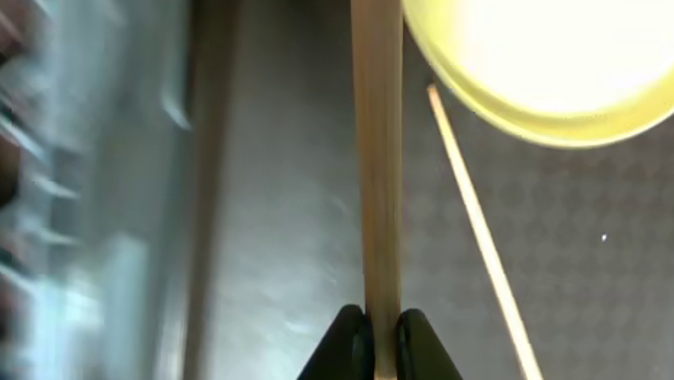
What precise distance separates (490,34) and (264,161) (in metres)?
0.12

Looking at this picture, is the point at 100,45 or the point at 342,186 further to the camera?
the point at 342,186

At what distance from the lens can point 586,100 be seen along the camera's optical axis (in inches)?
8.81

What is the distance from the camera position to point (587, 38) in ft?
0.72

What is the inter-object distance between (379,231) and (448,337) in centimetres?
17.5

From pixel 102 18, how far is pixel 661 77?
0.845 ft

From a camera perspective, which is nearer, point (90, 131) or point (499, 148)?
point (90, 131)

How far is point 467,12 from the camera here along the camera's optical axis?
0.683 feet

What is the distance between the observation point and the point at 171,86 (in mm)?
194

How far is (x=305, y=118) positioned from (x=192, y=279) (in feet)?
0.28

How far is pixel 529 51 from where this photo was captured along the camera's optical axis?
0.22 metres

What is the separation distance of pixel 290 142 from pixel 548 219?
0.450 feet

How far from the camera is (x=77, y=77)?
0.607 feet

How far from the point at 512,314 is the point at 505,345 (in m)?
0.02

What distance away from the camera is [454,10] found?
0.21 m

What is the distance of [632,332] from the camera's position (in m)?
0.26

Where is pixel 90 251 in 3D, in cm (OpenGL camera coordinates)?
(-9.6, -2.4, -19.7)

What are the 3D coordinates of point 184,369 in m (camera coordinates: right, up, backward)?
(-0.067, -0.080, -0.222)

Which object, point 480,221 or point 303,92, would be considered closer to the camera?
point 303,92

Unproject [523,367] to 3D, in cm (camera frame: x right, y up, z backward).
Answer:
(10.1, -9.6, -24.9)

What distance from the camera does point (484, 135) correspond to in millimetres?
222
